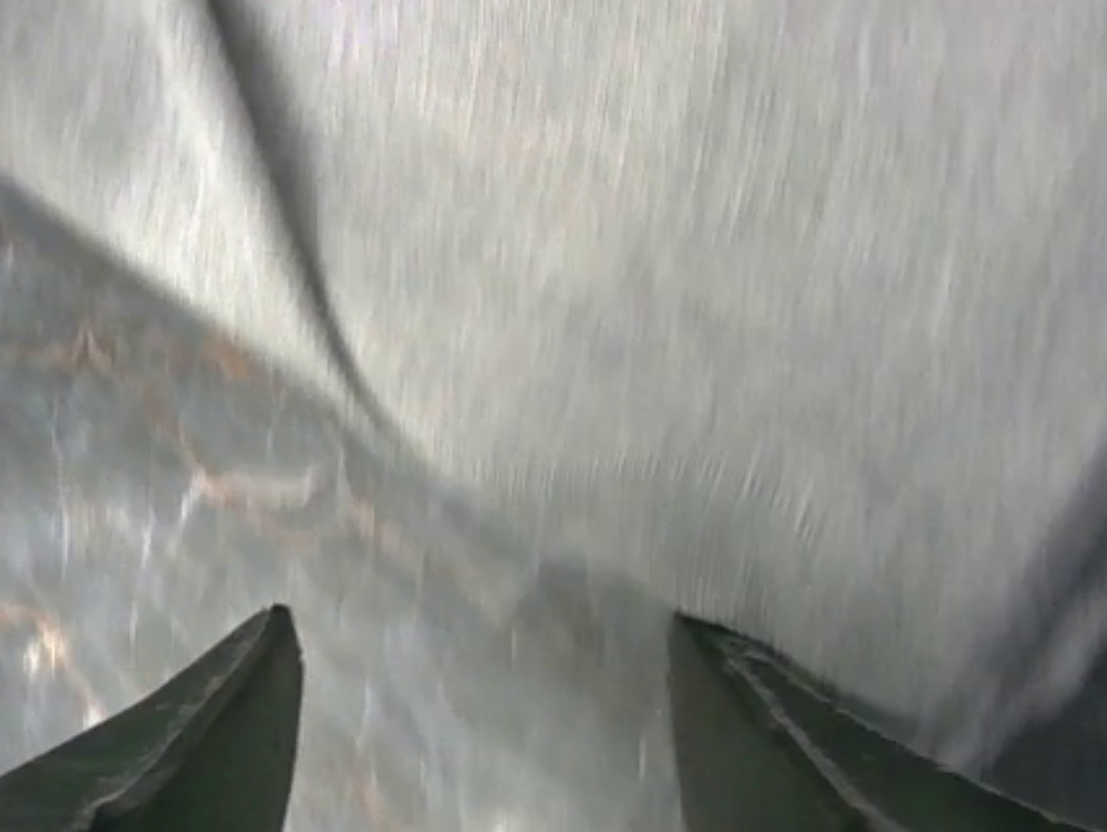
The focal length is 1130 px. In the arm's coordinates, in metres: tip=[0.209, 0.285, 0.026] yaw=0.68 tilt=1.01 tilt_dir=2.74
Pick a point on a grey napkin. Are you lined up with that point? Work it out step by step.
Grey napkin: pixel (780, 204)
Where the gripper would land if lowered straight down: (569, 614)
Error right in the image ≈ 0.041 m
Error up in the image ≈ 0.051 m
Image right, in the arm's axes = (cos(yaw), sin(yaw)) = (cos(0.68), sin(0.68)) = (0.778, 0.629)
Image up, in the arm's axes = (-sin(yaw), cos(yaw)) = (-0.629, 0.778)
Move = error right × image right + error up × image up = 0.041 × (0.778, 0.629) + 0.051 × (-0.629, 0.778) = (0.000, 0.065) m
Goal = tip + move = (0.209, 0.285) + (0.000, 0.065) = (0.209, 0.350) m
Distance to move = √(0.000² + 0.065²) = 0.065 m
Lined up (within 0.02 m)? 0.065 ≥ 0.02, so no
